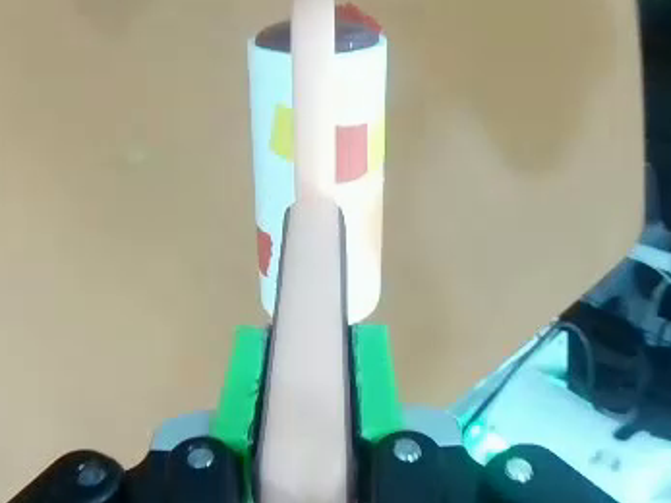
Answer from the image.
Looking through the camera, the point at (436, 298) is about 0.646 m away.
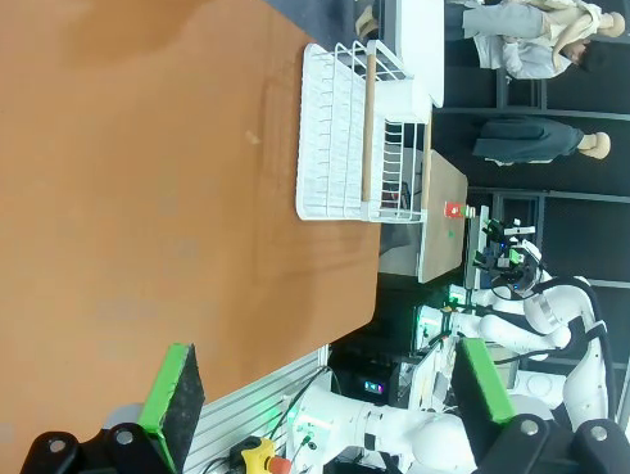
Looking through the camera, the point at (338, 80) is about 0.905 m away.
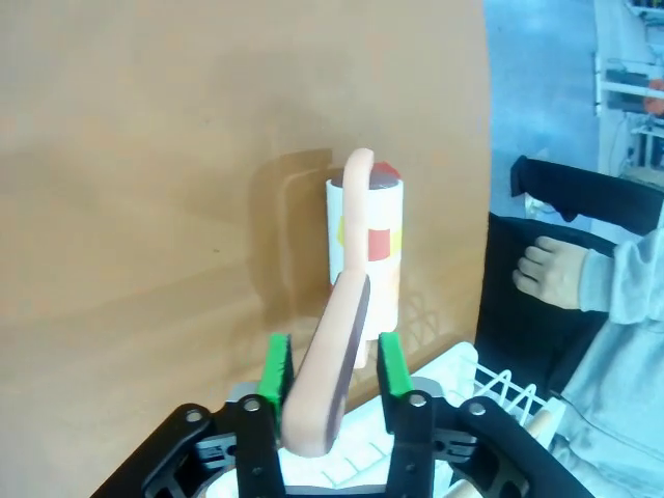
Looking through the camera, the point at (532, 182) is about 1.559 m away.
